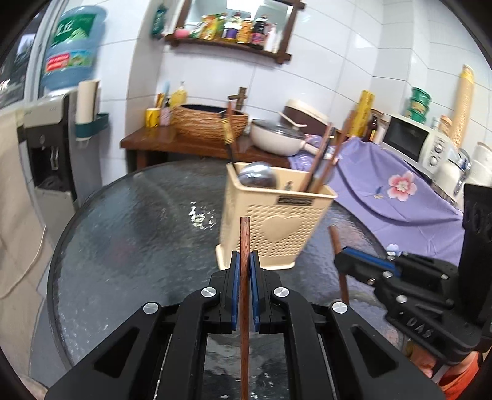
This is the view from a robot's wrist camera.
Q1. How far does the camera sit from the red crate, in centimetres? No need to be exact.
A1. There isn't a red crate in this view.

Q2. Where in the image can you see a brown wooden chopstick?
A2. <244, 237>

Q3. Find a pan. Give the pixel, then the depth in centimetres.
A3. <277, 135>, 78 centimetres

